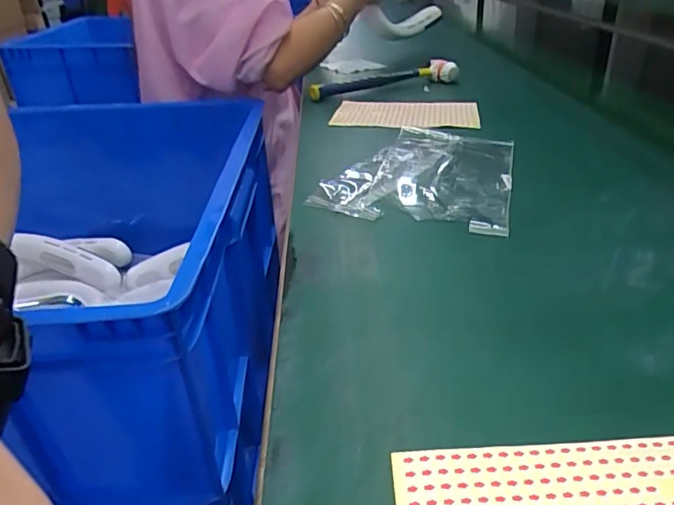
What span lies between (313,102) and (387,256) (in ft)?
1.41

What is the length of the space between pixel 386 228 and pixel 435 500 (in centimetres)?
24.0

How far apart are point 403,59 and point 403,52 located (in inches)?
0.82

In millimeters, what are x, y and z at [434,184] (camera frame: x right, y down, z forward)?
(92, -64, 480)

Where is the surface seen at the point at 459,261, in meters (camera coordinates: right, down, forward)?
(0.089, 0.007, 0.367)

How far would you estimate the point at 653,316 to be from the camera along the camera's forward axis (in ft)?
0.96

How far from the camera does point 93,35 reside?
137.5cm

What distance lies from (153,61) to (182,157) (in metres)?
0.16

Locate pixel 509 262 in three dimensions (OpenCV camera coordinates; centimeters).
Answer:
(12.3, 0.7, 36.0)

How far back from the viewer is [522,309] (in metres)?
0.32

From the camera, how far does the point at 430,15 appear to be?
101.0cm

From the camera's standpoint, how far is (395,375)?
278mm

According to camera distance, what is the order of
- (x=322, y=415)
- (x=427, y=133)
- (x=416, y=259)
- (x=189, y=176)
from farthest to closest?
1. (x=189, y=176)
2. (x=427, y=133)
3. (x=416, y=259)
4. (x=322, y=415)

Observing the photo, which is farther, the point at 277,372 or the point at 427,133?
the point at 427,133

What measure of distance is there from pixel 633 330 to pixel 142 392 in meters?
0.39

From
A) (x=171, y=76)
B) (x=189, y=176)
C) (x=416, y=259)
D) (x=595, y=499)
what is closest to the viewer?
(x=595, y=499)

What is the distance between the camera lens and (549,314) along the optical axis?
311 mm

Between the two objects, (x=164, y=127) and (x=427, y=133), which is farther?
(x=164, y=127)

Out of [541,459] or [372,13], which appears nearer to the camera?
[541,459]

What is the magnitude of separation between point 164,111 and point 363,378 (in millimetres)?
689

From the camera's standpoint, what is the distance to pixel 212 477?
460 millimetres

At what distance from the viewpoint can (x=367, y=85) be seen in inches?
31.02

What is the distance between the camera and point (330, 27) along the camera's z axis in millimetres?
824
